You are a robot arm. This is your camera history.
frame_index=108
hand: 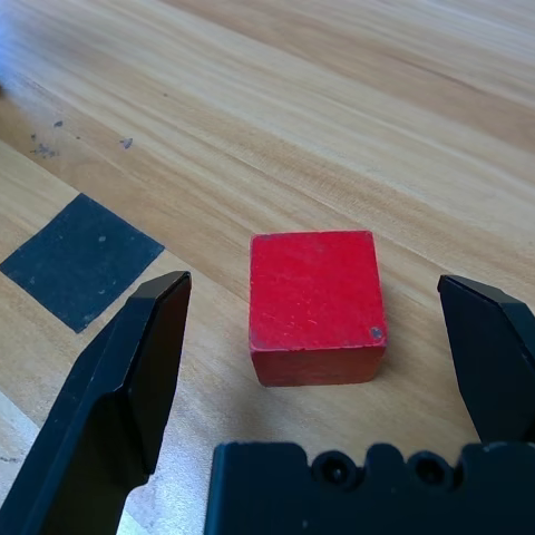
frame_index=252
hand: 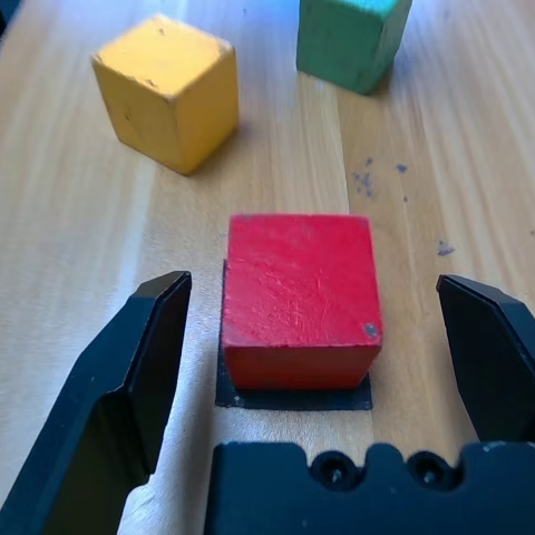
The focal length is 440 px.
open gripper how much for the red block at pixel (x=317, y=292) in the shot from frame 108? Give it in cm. 3.8 centimetres.
